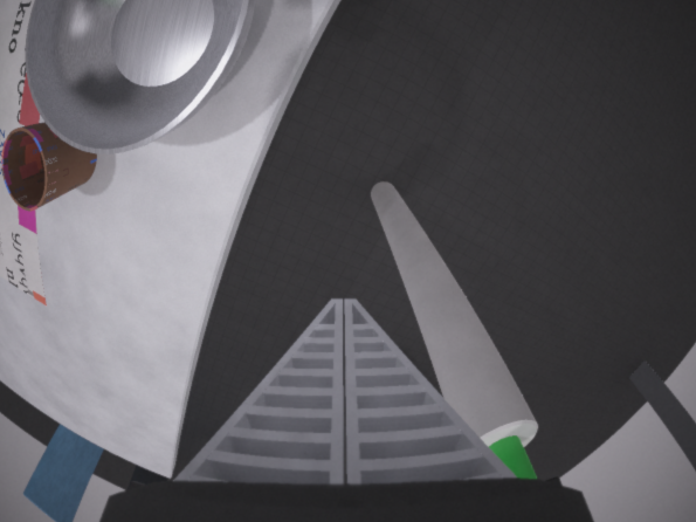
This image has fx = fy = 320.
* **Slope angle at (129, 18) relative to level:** 0°
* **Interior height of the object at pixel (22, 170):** 39 mm
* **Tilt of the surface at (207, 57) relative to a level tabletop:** 32°
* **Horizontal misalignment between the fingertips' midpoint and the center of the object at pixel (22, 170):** 184 mm
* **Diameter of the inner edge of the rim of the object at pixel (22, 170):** 44 mm
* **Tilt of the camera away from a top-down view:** 28°
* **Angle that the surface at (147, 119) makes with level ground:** 48°
